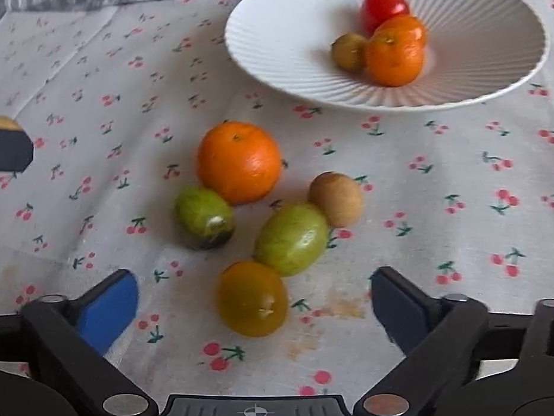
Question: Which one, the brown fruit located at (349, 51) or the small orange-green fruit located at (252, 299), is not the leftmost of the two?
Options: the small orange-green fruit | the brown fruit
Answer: the brown fruit

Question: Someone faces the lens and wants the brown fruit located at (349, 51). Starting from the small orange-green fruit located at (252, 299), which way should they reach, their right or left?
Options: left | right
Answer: left

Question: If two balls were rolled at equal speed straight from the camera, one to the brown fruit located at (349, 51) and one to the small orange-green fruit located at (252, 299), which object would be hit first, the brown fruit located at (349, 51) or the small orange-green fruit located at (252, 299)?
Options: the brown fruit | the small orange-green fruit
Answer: the small orange-green fruit

